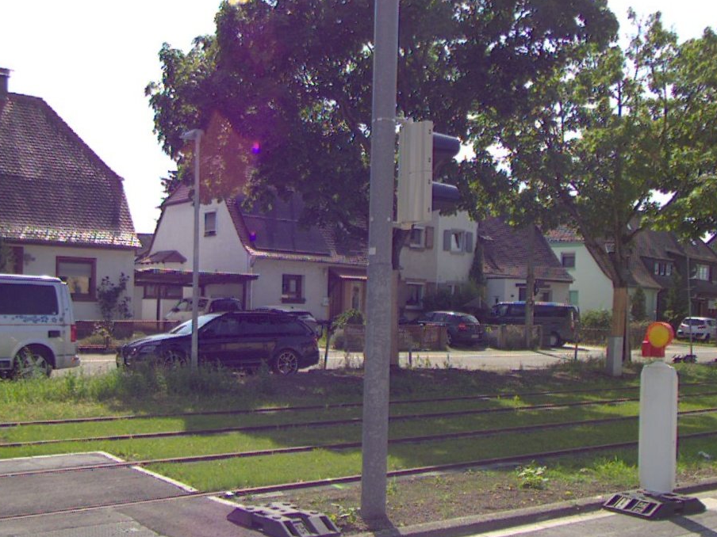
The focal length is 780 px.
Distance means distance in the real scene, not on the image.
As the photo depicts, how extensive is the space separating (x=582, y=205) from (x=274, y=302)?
13364mm

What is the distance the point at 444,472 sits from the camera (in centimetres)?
779

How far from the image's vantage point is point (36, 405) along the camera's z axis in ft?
35.3

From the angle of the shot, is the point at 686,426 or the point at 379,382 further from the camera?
the point at 686,426

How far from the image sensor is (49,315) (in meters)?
13.9

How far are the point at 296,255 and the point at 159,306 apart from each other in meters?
7.39

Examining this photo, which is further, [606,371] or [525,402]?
[606,371]

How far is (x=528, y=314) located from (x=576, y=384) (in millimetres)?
17989

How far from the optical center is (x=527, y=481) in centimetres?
748

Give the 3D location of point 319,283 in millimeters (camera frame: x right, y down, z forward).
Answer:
(-1816, 667, 35235)

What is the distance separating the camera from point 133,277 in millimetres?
32862

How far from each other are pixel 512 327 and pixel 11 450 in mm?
29319

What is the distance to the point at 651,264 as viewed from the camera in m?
59.1

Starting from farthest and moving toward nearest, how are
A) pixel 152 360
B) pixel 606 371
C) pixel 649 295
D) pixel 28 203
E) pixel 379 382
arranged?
pixel 649 295
pixel 28 203
pixel 606 371
pixel 152 360
pixel 379 382

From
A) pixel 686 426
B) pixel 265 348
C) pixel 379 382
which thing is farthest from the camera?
pixel 265 348

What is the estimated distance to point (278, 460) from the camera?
26.2 ft

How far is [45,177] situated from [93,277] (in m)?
4.19

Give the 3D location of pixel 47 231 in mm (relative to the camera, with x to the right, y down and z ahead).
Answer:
(-11105, -1320, 26877)

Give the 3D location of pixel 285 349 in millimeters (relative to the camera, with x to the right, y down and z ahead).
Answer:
(-1652, 1736, 17241)

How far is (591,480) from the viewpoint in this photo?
7618mm

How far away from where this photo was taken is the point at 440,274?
4098 centimetres

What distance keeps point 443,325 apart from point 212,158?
1568cm
